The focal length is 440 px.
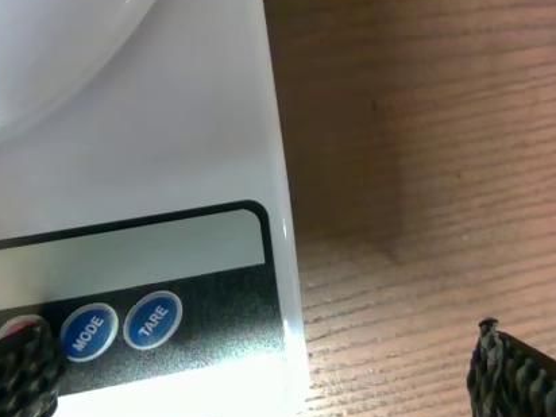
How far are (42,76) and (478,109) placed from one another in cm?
11.1

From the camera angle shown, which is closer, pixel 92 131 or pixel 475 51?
pixel 92 131

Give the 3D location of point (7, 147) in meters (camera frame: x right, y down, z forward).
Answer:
(-0.052, -0.012, 0.083)

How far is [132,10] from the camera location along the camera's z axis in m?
0.078

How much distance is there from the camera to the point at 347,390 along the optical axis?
13.0 centimetres

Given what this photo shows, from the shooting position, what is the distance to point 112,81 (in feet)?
0.276

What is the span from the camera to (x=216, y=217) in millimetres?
94

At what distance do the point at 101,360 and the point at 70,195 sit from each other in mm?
38

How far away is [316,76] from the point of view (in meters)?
0.116

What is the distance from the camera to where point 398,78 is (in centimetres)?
12.0

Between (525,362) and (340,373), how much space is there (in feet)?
0.190

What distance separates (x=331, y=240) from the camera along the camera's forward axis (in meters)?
0.123

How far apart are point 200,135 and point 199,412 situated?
0.217 feet

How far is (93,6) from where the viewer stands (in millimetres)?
74

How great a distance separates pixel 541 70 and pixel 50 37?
12.9 centimetres

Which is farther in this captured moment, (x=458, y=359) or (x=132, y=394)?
(x=458, y=359)

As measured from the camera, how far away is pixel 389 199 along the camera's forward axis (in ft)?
0.407

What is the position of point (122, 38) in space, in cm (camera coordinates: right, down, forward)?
(-2.9, -3.2, 8.1)

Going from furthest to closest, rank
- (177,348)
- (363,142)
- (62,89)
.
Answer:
1. (363,142)
2. (177,348)
3. (62,89)

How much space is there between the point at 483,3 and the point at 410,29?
0.023m

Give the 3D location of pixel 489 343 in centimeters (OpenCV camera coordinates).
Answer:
(4.5, 2.9, 9.5)

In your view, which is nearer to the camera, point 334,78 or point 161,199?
point 161,199

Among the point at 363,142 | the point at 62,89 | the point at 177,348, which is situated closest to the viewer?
the point at 62,89
